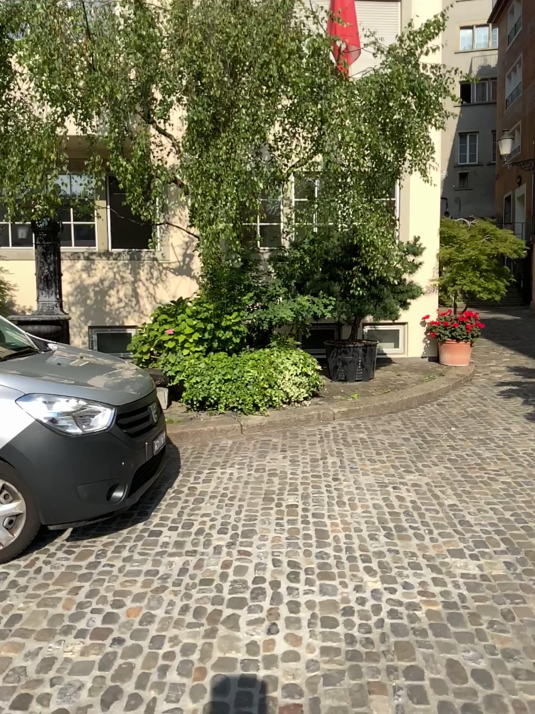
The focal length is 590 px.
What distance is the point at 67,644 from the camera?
8.09 feet

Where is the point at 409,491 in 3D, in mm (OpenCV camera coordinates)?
(980, 945, 4117)

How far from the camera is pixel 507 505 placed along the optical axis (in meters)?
3.86

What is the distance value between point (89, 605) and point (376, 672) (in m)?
1.34

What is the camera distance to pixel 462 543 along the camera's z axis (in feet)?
10.9

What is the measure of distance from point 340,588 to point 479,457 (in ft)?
7.82

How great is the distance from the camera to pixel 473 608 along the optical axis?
2.72m

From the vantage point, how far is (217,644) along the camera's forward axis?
246 centimetres

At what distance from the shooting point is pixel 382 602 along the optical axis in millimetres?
2752

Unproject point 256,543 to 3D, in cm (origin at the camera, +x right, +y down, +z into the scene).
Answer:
(-7, 108, 339)

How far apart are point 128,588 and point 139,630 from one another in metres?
0.37

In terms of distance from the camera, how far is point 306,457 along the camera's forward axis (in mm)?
4984

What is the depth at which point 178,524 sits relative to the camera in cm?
369

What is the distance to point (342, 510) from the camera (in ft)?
12.6

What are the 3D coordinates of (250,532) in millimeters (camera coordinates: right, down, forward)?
(-107, 1062, 3539)
